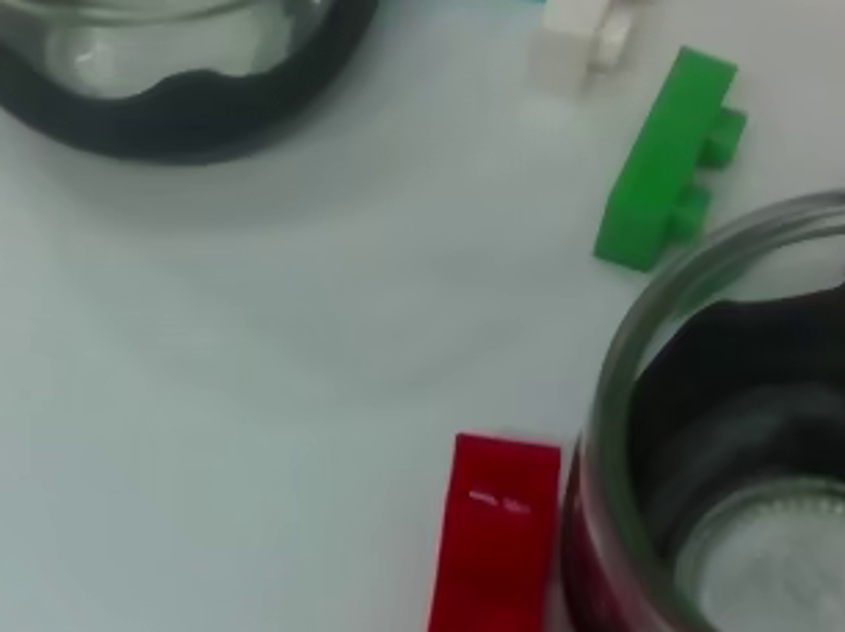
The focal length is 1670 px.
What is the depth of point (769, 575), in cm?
24.2
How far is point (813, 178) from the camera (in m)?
0.272
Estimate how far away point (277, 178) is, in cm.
27.9
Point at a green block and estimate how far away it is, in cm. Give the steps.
Location: (688, 133)
Endpoints: (632, 265), (721, 60)
Size in pixels = sqrt((721 - 632)^2 + (265 - 60)^2) = 223 px
Real size: about 3.6 cm
Distance = focal length * real size / size in pixels = 1670 * 3.6 / 223 = 27.0 cm
